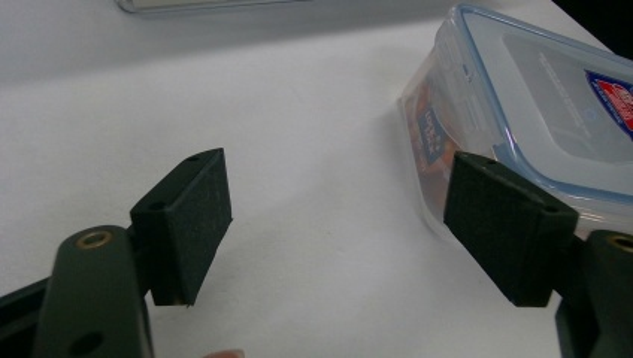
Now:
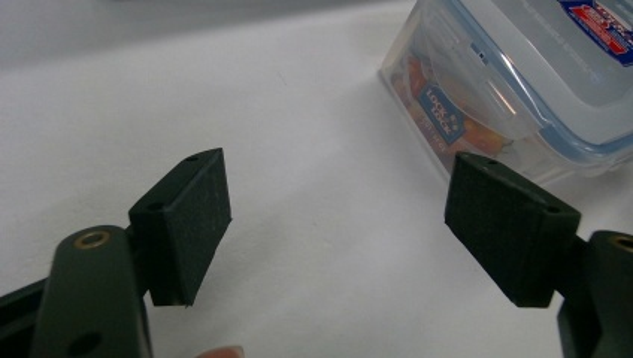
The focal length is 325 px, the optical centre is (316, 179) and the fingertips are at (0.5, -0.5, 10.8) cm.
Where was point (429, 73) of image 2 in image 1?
[431, 96]
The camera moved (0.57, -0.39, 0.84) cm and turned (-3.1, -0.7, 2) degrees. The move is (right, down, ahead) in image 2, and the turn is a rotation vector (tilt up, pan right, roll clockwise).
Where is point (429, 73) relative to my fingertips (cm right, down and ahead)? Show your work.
Same point in image 1: (431, 96)
Lens distortion: small
With the camera's turn undone = (431, 96) rotated by (3.1, 0.7, -2) degrees = (434, 72)
Parallax in x = 434 − 429 = 5 px, too small to triangulate
Depth by eye ≈ 17.8 cm
Right of the camera = (x − centre x) × depth / focal length = (429 − 316) × 17.8 / 325 = 6.2 cm
Down from the camera = (y − centre y) × depth / focal length = (73 − 179) × 17.8 / 325 = -5.8 cm
From the fingertips = (right, down, depth) − fingertips = (6.2, -5.8, 17.8) − (0.5, -0.5, 10.8) = (5.7, -5.3, 7.0) cm
Between the fingers? no
